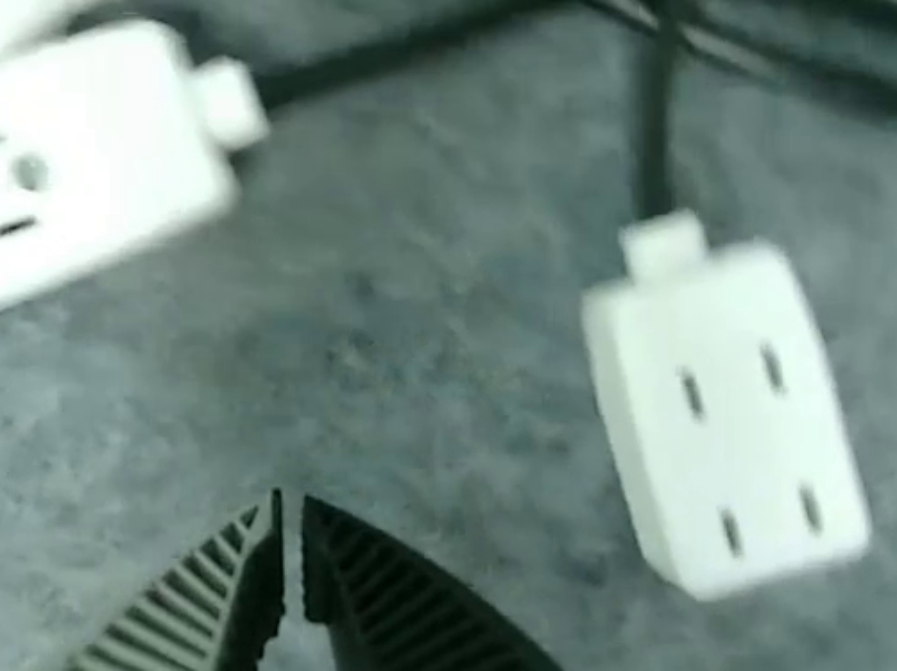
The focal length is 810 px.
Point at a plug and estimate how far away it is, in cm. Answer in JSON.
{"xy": [717, 399], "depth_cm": 11.9}
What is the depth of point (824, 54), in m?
0.134
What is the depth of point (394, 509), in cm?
13.8
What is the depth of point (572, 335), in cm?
13.6
